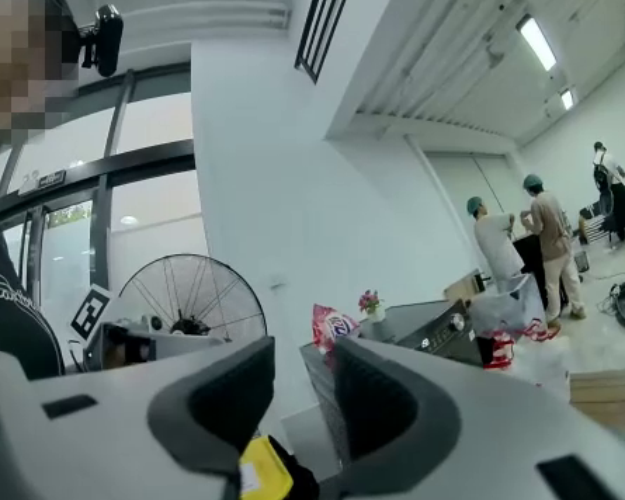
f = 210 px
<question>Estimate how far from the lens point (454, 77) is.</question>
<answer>169 centimetres</answer>
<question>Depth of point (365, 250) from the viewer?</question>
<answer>160 centimetres</answer>
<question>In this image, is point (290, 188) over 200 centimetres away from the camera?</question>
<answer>no</answer>
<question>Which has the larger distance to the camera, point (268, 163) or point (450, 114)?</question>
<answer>point (450, 114)</answer>
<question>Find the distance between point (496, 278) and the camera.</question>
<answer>177 centimetres</answer>
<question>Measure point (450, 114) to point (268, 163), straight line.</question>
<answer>268 centimetres</answer>
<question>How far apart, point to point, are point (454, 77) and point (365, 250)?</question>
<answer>224 centimetres</answer>
